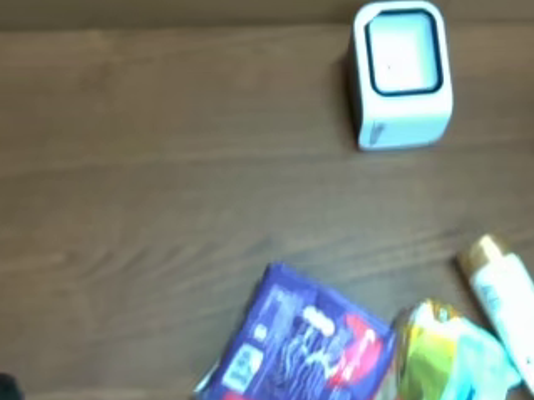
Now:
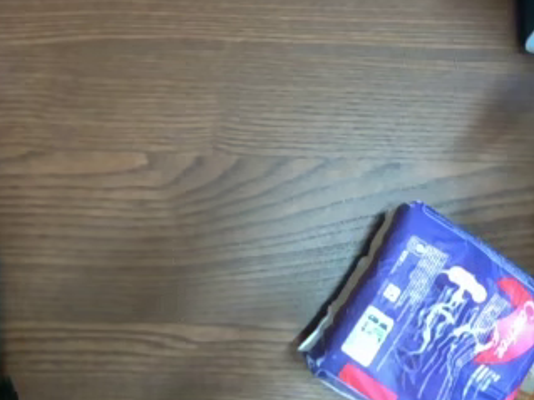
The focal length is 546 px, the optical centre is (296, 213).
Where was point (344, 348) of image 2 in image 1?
[224, 380]
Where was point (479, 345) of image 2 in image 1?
[328, 368]
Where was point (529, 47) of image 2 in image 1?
[362, 146]
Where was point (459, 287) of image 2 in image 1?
[310, 322]
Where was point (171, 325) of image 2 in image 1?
[87, 391]
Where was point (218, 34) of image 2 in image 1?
[123, 158]
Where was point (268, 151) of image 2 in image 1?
[165, 242]
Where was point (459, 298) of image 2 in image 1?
[311, 331]
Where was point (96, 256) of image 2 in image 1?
[23, 339]
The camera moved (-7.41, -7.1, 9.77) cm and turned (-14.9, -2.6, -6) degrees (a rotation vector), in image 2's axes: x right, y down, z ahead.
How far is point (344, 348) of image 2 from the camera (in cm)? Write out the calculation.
Same point in image 1: (224, 380)
Lens distortion: small
Corrected for the turn = (224, 380) rotated by (14.9, 2.6, 6) degrees = (243, 226)
Parallax in y = 226 - 348 = -122 px
Pixels from centre = 226 - 213 = 13 px
Depth = (focal length * move down - pixels from centre * move ahead) / parallax = (546 * (-7.1) - 13 * 9.77) / (-122) = (-3876.6 - 127.01) / (-122) = -4003.61 / (-122) = 32.8 cm
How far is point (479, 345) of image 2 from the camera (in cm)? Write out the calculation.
Same point in image 1: (328, 368)
Lens distortion: small
Corrected for the turn = (328, 368) rotated by (14.9, 2.6, 6) degrees = (343, 226)
Parallax in x = 343 - 479 = -136 px
Pixels from centre = 343 - 296 = 47 px
Depth = (focal length * move right - pixels from centre * move ahead) / parallax = (546 * (-7.41) - 47 * 9.77) / (-136) = (-4045.86 - 459.19) / (-136) = -4505.05 / (-136) = 33.1 cm
